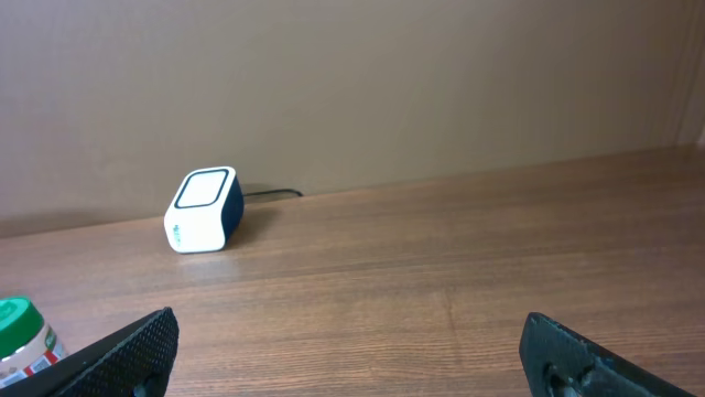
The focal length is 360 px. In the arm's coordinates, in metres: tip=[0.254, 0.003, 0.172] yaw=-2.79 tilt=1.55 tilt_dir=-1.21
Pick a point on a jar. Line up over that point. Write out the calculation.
Jar: pixel (22, 330)
Spot straight below the gripper: below the picture
Offset right in the picture ~ -0.303 m
Offset up in the picture ~ 0.150 m
Picture right, in the arm's axes = (cos(yaw), sin(yaw)) = (cos(-2.79), sin(-2.79)) = (-0.939, -0.344)
Picture up, in the arm's axes = (-sin(yaw), cos(yaw)) = (0.344, -0.939)
Move = offset right * picture right + offset up * picture up = -0.303 * (-0.939, -0.344) + 0.150 * (0.344, -0.939) = (0.336, -0.037) m
Target = tip + move = (0.254, 0.003) + (0.336, -0.037) = (0.590, -0.034) m
Distance to move = sqrt(0.336**2 + (-0.037)**2) = 0.338 m
Lined up already (within 0.02 m)? 0.338 >= 0.02, so no
